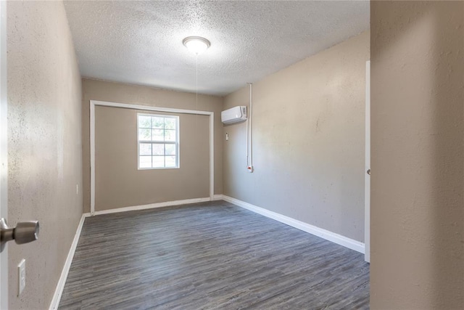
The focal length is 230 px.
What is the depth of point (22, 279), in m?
0.96
